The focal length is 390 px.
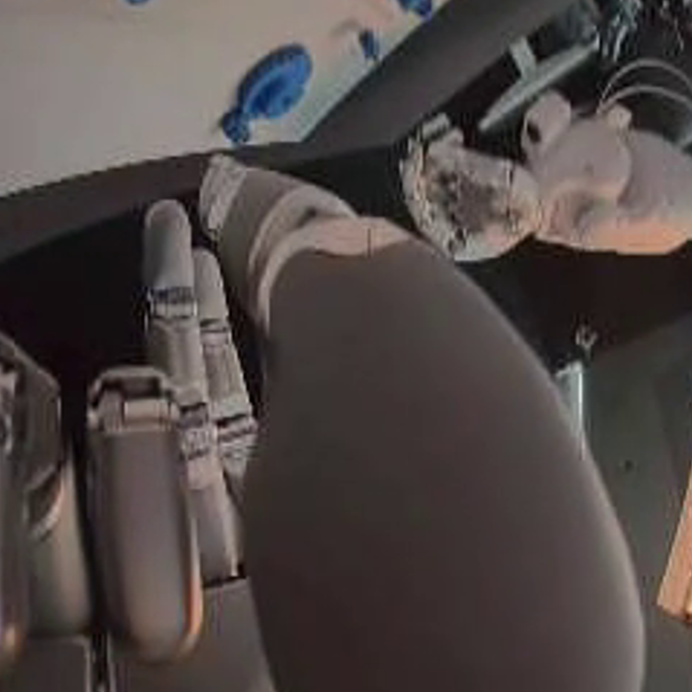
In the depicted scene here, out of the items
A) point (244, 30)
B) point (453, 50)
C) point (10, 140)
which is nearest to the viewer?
point (10, 140)

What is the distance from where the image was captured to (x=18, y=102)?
0.119m

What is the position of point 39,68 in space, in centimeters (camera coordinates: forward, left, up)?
(11.4, 12.5, 9.4)

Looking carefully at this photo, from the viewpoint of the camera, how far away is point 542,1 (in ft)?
1.469

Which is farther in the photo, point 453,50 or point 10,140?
point 453,50

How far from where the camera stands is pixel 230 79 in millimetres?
231

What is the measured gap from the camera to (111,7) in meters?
0.116

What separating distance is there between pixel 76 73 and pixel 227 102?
13.4 cm

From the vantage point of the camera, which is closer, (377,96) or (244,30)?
(244,30)

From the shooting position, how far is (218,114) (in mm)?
261

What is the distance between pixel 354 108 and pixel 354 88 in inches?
2.92

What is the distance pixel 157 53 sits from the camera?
0.163 meters

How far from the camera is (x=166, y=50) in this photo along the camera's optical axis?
0.166 metres

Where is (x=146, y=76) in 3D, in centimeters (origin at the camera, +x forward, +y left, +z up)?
(17.2, 10.5, 11.7)

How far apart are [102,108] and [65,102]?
0.028 metres

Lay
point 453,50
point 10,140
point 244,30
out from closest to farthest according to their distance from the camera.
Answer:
1. point 10,140
2. point 244,30
3. point 453,50

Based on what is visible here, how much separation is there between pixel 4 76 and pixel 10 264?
0.182 metres

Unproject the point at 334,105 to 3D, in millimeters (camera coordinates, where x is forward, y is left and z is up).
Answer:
(406, 10, 215)

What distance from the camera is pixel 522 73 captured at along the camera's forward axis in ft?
4.594

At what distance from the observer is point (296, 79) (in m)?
0.258

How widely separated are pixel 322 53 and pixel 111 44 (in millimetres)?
184

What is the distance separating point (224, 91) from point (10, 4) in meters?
0.167
